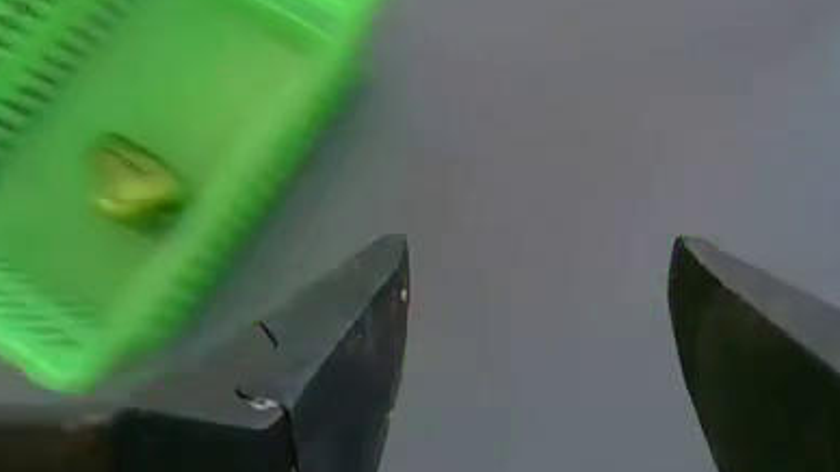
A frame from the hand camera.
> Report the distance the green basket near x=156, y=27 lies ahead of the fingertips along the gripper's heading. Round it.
About 17 cm.
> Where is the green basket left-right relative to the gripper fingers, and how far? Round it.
Left: 14 cm.
